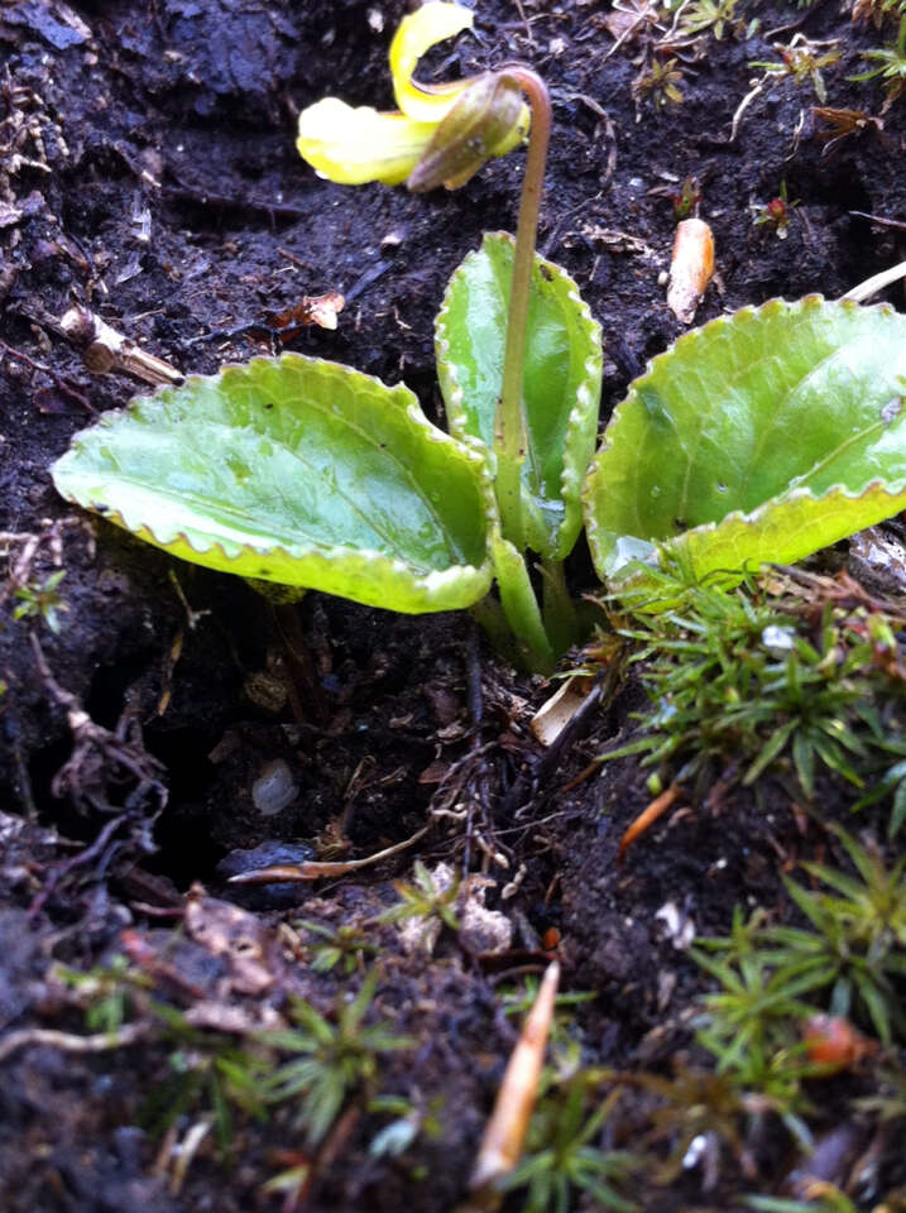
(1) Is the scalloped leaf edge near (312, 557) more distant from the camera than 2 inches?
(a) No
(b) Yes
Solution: (b) Yes
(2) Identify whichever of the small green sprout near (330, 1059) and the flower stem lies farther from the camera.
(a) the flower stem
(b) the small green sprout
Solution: (a) the flower stem
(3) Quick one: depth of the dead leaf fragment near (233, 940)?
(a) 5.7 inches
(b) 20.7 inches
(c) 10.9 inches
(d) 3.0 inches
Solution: (d) 3.0 inches
